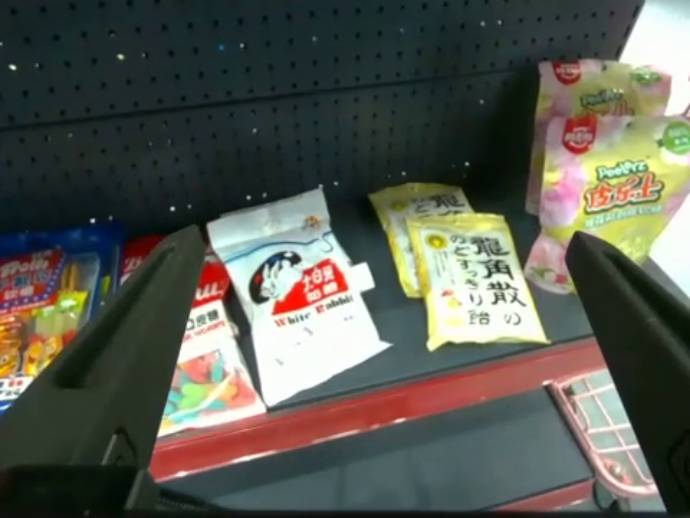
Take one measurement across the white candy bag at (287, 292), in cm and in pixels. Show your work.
True span ≈ 12.4 cm
Edges: (244, 312), (351, 265)
Apparent span = √((351 - 244)² + (312 - 265)²) = 117 px
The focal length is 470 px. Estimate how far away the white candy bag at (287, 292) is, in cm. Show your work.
Depth = focal length × true span / apparent span = 470 × 12.4 / 117 = 49.8 cm
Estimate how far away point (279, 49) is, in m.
0.491
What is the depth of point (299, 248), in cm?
52.6
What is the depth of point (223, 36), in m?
0.468
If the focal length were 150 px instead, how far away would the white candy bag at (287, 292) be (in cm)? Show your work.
Depth = focal length × true span / apparent span = 150 × 12.4 / 117 = 15.9 cm
